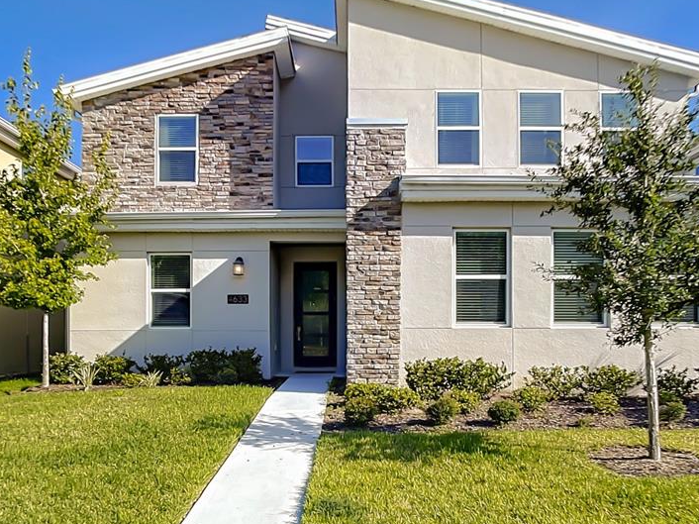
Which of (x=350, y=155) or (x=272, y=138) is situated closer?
(x=350, y=155)

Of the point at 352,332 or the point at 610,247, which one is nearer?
the point at 610,247

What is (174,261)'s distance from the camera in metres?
11.7

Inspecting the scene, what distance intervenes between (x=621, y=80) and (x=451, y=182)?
4.09 metres

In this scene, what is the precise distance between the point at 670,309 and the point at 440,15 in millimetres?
7982

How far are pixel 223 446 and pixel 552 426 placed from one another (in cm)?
446

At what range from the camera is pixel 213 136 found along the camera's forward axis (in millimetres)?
12564

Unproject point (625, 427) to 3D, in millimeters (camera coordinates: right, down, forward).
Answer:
(3854, 2308, 6985)

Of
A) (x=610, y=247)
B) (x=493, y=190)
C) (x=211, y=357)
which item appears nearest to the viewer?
(x=610, y=247)

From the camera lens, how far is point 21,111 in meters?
10.7

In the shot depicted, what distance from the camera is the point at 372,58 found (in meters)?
10.8

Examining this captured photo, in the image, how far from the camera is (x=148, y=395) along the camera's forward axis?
936cm

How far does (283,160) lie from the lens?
43.8 ft

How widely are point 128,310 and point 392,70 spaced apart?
291 inches

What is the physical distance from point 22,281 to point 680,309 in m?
10.5

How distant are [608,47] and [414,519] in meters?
10.1

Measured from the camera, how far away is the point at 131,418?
7.64m

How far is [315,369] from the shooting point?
40.9 ft

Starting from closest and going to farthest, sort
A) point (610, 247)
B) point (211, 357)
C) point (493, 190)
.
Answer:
point (610, 247) < point (493, 190) < point (211, 357)

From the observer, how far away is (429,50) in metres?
10.8

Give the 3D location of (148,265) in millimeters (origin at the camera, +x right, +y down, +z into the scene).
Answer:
(-4236, 107, 11628)

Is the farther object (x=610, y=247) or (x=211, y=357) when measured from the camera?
(x=211, y=357)

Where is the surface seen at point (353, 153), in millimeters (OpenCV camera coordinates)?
(108, -1993, 9905)
